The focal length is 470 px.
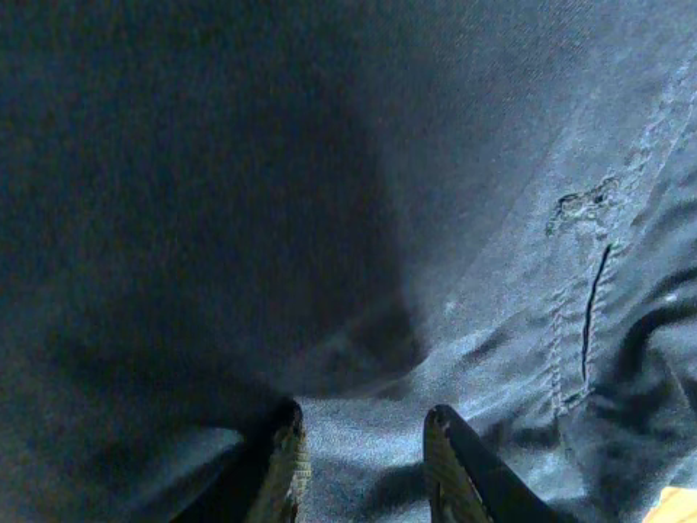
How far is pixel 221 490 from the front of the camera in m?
0.061

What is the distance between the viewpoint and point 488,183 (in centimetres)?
10.3

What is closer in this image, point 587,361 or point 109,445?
point 109,445

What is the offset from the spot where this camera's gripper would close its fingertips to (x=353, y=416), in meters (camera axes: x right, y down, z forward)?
(-0.001, 0.000, 0.010)

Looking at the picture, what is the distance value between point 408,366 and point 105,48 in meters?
0.083

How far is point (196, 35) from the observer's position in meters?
0.073

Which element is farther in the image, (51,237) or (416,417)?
(416,417)

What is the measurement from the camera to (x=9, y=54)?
0.064 m

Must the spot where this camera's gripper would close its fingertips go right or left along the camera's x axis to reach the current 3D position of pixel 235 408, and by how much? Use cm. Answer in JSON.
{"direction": "left", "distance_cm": 2.4}

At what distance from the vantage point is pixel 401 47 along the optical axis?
8.8 cm

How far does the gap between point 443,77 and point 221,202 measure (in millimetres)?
50

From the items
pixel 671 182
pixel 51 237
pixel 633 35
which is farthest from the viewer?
pixel 671 182

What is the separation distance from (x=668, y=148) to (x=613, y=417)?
80 mm

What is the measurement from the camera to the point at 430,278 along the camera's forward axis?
103 millimetres

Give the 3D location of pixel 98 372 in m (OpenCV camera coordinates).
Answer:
(-0.041, 0.018, 0.079)

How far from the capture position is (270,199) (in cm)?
8.3

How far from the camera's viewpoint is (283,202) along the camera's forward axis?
0.274ft

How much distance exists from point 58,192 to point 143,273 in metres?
0.017

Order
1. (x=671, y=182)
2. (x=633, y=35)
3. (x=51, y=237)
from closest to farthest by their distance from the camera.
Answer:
(x=51, y=237) → (x=633, y=35) → (x=671, y=182)

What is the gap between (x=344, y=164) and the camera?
8.7 centimetres

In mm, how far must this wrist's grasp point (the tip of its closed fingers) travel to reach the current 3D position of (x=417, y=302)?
29

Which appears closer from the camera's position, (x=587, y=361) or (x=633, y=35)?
(x=633, y=35)

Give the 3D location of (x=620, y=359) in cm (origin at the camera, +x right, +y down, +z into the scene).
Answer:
(8.3, 3.0, 14.0)

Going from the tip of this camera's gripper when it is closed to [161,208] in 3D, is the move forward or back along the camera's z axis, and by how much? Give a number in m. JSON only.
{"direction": "back", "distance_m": 0.019}

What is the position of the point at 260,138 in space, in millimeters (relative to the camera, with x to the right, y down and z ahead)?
(-15, -21, 80)

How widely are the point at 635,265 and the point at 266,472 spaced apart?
0.389 feet

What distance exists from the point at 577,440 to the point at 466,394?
0.158 feet
